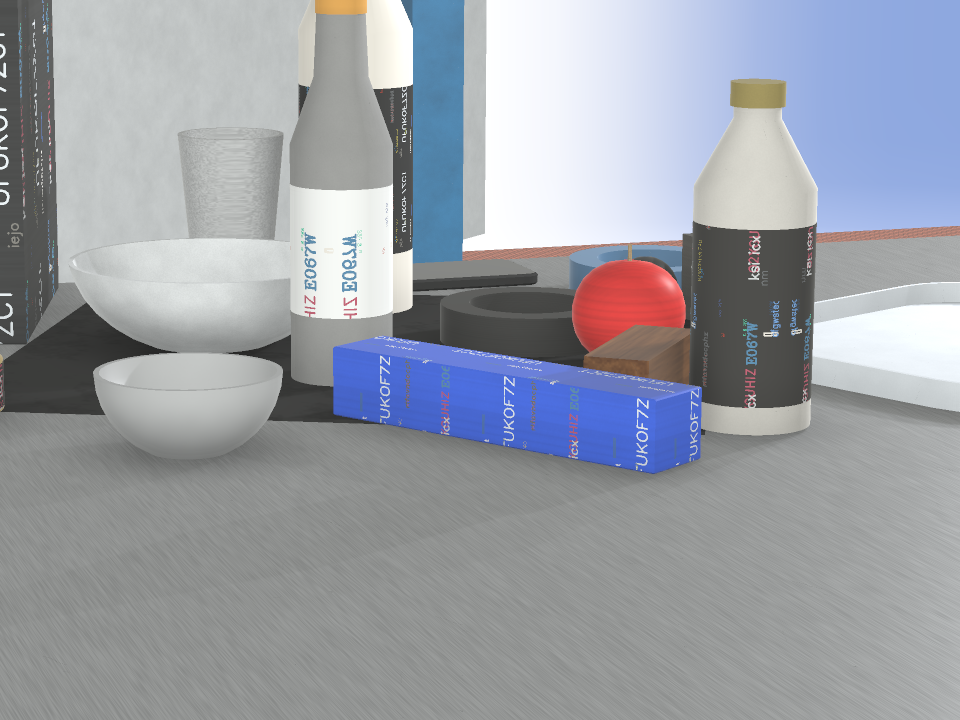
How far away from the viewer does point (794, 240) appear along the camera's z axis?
1447 mm

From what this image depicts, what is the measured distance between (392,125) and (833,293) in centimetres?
34.7

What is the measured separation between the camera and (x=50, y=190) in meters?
1.848

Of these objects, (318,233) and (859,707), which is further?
(318,233)

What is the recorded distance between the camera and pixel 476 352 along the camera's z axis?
148.3 cm

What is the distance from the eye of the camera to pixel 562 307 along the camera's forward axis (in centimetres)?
174.8

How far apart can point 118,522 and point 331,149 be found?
0.343 metres

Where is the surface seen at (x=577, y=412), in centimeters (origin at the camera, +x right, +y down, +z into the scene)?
(5.0, 2.7, 139.9)

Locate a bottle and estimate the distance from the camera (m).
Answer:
(339, 201), 1.556 m

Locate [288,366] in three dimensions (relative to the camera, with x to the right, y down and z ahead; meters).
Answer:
(-0.115, 0.004, 1.633)

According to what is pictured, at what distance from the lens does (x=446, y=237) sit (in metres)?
3.830

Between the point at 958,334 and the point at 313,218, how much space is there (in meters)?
0.441

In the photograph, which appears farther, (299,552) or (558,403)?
(558,403)

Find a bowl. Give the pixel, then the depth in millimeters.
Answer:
(190,305), 1619 millimeters

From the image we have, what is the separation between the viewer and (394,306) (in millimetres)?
1806

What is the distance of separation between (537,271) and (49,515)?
2.446 feet

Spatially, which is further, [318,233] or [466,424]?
[318,233]

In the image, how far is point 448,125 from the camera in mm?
3799

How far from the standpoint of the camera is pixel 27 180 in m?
1.710
